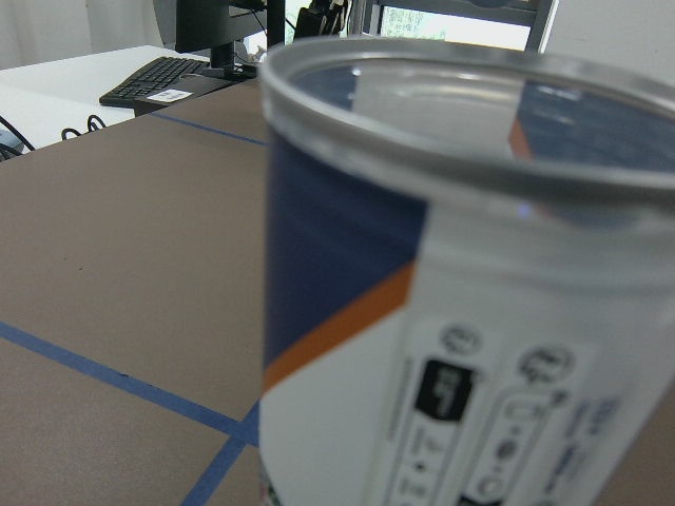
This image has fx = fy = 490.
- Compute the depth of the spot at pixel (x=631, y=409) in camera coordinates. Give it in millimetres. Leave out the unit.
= 142
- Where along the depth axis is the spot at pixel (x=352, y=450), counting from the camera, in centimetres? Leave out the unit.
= 9.5
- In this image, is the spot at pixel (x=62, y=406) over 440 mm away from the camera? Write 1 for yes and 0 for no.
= 0
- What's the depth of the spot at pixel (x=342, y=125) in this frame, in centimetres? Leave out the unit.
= 8.3
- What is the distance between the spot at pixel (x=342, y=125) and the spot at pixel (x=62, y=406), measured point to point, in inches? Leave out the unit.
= 10.3
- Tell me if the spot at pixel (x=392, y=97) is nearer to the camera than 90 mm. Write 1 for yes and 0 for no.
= 0
